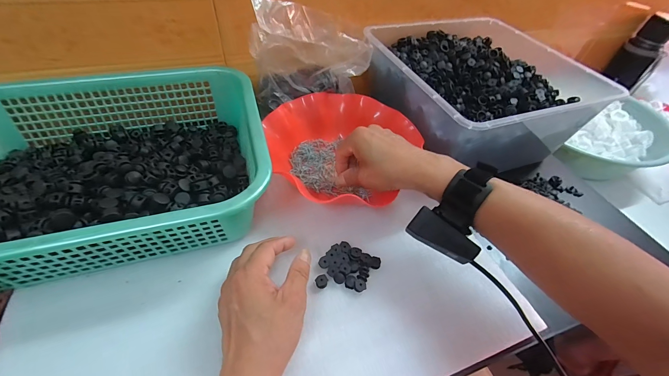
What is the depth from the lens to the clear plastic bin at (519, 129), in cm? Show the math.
Opposite edges: (363, 31), (566, 139)
Physical span across the view ~ 40.1 cm
Span in pixels = sqrt((566 - 363)**2 + (139 - 31)**2) = 230 px
Focal length ~ 300 px
Depth = focal length * physical span / span in pixels = 300 * 40.1 / 230 = 52.3 cm
